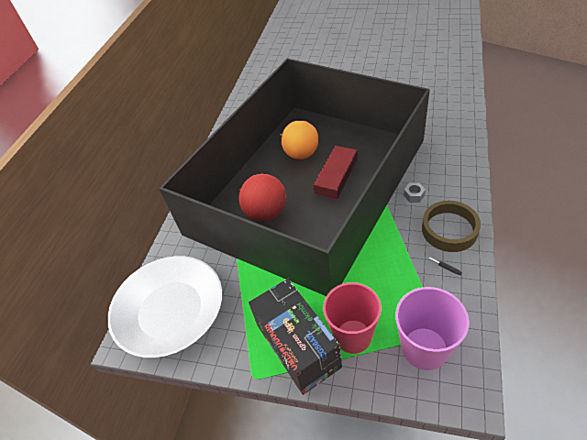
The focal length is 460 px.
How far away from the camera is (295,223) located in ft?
2.646

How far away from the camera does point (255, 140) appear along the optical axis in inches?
36.48

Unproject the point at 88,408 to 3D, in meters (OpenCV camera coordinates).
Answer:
(-0.466, 0.429, 1.069)

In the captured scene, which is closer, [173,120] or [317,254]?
[317,254]

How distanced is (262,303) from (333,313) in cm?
9.8

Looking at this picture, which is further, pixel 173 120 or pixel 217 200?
pixel 173 120

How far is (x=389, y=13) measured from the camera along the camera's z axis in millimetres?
1259

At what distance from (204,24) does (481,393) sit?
1.302 m

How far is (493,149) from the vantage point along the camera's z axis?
7.166 feet

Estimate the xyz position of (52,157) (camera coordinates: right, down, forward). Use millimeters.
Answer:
(-456, -119, 892)

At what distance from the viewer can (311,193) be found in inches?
33.36

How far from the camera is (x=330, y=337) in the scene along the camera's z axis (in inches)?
23.02

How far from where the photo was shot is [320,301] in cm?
70.4

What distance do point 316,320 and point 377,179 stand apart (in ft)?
0.792

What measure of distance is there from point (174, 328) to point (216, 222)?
172mm

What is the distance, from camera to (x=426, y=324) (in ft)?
2.105

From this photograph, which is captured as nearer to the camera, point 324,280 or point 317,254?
point 317,254
